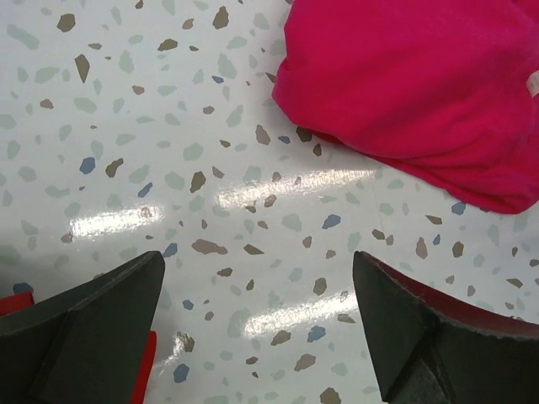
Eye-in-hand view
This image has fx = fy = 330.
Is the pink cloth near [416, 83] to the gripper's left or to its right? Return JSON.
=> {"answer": "right"}
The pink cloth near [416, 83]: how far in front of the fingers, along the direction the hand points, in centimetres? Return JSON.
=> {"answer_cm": 17.2}
